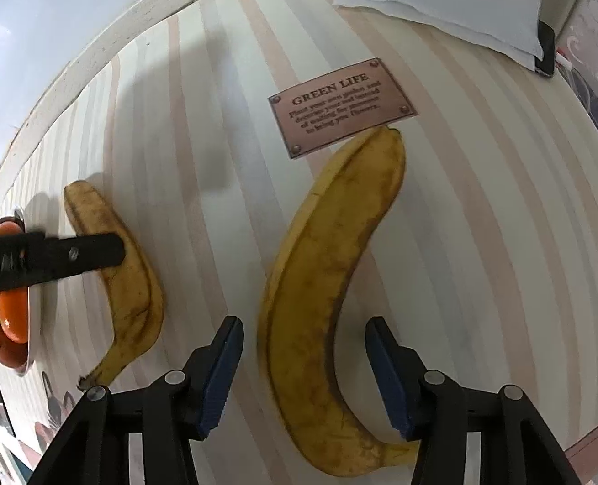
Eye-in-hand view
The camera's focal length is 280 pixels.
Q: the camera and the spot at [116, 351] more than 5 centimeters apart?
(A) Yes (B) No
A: (A)
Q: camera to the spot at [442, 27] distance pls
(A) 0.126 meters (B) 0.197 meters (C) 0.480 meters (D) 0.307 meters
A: (A)
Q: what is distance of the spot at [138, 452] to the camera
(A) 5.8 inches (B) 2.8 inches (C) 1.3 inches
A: (A)
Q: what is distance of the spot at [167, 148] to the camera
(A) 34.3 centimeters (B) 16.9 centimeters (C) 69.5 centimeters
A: (B)
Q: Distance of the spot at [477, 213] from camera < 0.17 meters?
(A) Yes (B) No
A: (A)
